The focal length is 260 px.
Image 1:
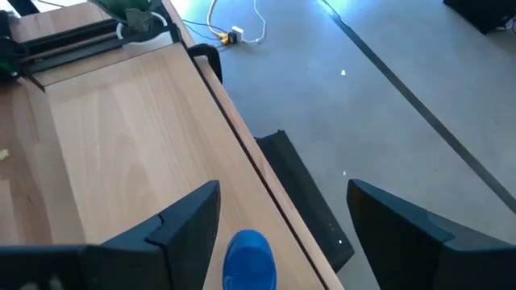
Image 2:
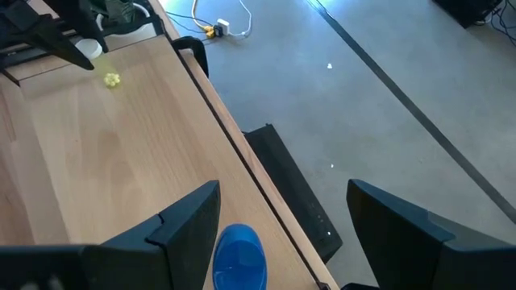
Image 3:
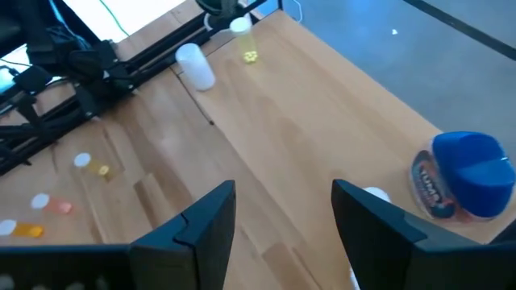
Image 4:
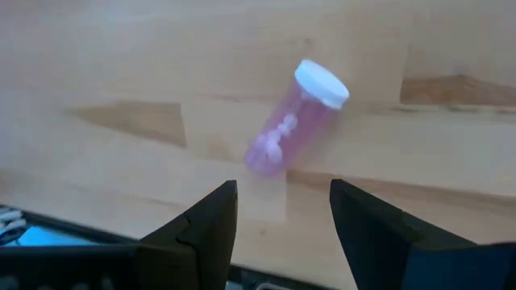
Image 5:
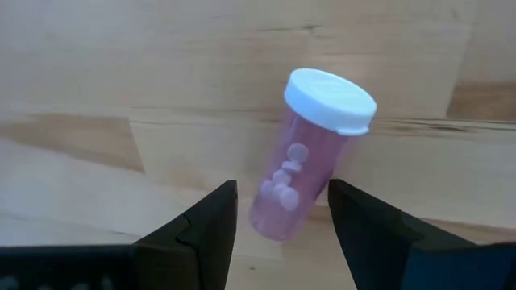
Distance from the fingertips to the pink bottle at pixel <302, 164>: 25 millimetres.
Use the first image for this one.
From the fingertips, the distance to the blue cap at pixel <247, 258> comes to 107 millimetres.
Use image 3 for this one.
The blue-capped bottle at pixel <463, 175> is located 156 millimetres from the end effector's fingertips.
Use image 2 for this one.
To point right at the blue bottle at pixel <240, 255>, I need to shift 27 millimetres left and 86 millimetres down.
